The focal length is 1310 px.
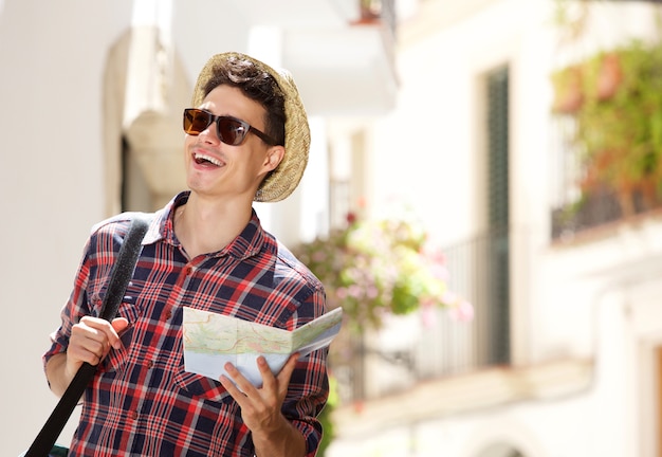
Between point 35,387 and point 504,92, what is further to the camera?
point 504,92

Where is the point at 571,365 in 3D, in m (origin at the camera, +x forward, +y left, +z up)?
(15.10, -2.78, -1.58)

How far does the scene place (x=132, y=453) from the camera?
2.46m

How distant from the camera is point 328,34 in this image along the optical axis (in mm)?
6992

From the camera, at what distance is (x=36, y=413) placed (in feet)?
13.1

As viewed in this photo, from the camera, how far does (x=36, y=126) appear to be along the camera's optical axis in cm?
390

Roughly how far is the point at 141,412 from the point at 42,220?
167cm

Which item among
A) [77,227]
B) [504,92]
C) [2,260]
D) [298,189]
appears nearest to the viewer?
[2,260]

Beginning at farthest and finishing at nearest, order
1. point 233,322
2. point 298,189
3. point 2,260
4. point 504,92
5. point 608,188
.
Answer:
1. point 504,92
2. point 608,188
3. point 298,189
4. point 2,260
5. point 233,322

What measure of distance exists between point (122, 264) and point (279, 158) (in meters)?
0.41

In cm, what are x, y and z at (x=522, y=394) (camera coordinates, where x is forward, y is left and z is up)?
(1566, -230, -198)

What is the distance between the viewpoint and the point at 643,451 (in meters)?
14.0

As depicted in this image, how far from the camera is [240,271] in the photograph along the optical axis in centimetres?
257

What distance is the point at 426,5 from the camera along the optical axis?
60.9 ft

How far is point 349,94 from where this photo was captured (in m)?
7.16

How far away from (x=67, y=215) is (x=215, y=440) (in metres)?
1.99

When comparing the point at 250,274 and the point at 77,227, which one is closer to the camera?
the point at 250,274

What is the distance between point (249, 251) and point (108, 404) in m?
0.40

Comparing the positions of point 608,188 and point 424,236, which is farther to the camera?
point 608,188

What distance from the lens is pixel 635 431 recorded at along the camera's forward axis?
14.1m

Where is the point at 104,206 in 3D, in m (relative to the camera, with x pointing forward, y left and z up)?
(4.79, 0.83, 0.08)

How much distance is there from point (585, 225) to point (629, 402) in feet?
6.76

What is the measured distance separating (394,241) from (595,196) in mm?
5945
